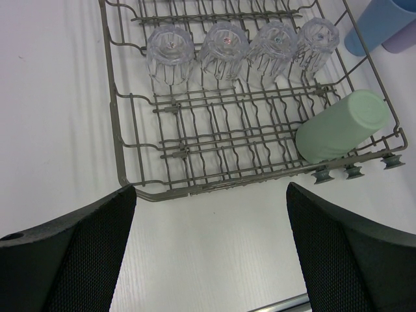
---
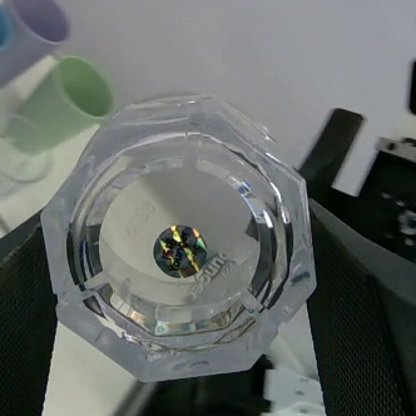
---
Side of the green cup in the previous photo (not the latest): right.
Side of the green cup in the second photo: left.
